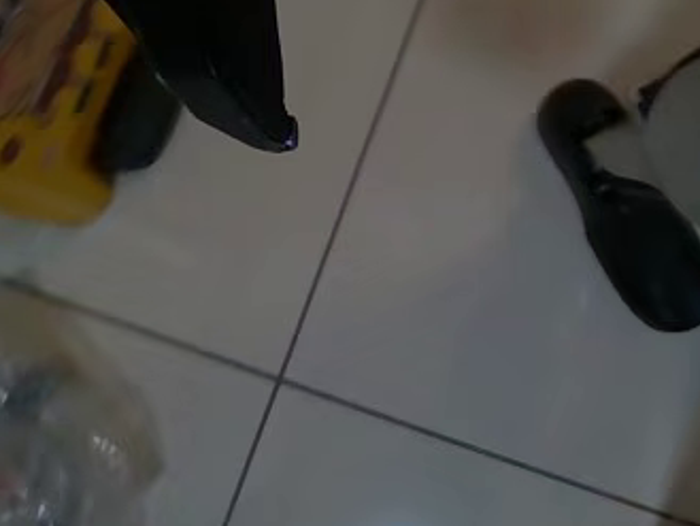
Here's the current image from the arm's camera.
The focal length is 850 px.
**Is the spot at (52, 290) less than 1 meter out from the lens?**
yes

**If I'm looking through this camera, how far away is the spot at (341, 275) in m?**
about 0.629 meters

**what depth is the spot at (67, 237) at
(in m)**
about 0.648 meters

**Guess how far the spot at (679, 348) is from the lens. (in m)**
about 0.595 meters

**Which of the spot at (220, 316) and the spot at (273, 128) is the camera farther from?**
the spot at (220, 316)

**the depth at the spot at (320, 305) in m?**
about 0.629 meters

